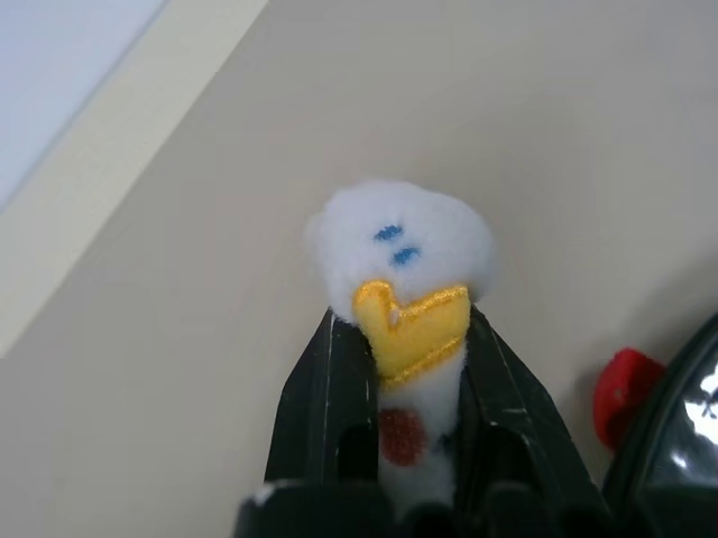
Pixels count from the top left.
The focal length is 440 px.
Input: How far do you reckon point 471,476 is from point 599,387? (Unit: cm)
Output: Straight line: 7.6 cm.
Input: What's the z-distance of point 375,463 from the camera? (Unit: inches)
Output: Maybe 2.5 in.
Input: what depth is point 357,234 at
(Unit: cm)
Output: It's 7.9 cm away.
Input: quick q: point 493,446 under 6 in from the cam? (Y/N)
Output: Y
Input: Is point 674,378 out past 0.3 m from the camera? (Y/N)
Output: N
